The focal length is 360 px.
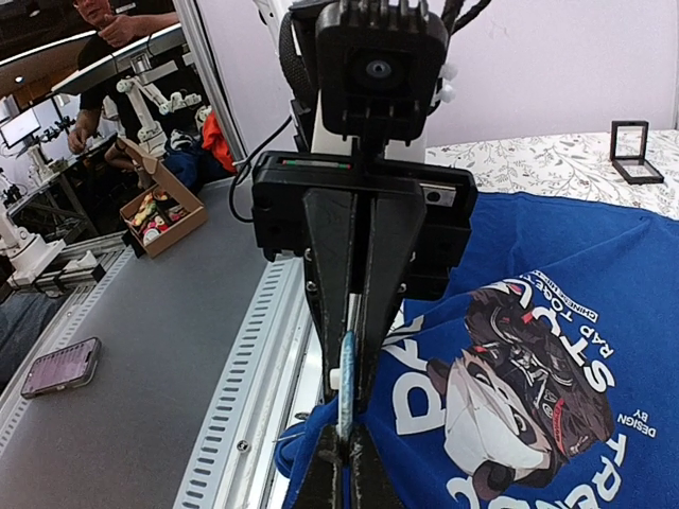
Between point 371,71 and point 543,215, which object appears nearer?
point 371,71

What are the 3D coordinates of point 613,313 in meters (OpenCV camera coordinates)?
(0.255, 0.057, 0.270)

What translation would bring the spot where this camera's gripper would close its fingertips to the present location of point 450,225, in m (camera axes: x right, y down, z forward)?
(0.048, -0.065, 0.067)

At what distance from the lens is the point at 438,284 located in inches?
6.97

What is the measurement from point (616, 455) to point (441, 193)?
222 millimetres

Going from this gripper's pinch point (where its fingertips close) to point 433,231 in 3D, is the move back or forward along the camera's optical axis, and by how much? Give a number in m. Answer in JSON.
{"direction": "forward", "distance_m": 0.068}

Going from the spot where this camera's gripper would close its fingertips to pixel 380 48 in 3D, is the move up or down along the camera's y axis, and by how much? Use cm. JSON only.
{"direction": "up", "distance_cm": 10.7}

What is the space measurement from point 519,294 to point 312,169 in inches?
8.84

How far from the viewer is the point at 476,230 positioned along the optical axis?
1.382 feet

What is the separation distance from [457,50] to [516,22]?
0.130m

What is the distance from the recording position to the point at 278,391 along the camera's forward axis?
1.022ft

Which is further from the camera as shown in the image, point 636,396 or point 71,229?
point 71,229

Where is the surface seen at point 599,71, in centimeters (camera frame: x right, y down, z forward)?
(52.2, -36.5, 53.7)

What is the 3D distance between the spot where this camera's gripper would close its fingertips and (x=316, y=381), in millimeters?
230

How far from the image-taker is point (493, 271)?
36.1cm

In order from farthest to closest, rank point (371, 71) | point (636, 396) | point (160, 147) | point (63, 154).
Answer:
1. point (63, 154)
2. point (160, 147)
3. point (636, 396)
4. point (371, 71)

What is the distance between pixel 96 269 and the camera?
0.577 meters

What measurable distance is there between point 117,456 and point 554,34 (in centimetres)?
91.5

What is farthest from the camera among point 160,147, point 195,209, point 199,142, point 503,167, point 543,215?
point 160,147

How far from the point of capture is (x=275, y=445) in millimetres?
269

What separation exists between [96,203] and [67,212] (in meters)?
0.389

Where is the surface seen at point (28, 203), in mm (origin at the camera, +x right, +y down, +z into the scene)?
(-2623, -413, 2221)

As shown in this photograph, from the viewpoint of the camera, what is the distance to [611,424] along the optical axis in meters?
0.192

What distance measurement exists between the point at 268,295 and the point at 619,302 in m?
0.384

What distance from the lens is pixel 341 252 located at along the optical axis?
0.125 meters

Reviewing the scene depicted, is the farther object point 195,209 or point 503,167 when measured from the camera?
point 195,209

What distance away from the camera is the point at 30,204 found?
2253mm
